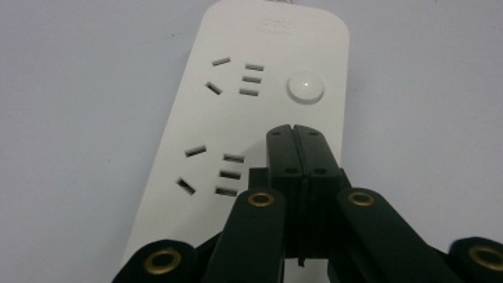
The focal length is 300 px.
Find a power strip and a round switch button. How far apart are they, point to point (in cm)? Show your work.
Power strip: pixel (266, 73), depth ≈ 12.7 cm
Round switch button: pixel (305, 84), depth ≈ 12.4 cm
Gap across the image ≈ 1.7 cm
Depth gap = 12.7 - 12.4 = 0.3 cm
Total distance = √(gap across the image² + depth gap²) = √(1.7² + 0.3²) = 1.7 cm
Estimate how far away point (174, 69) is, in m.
0.163
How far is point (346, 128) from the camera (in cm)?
15.3
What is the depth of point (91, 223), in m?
0.130
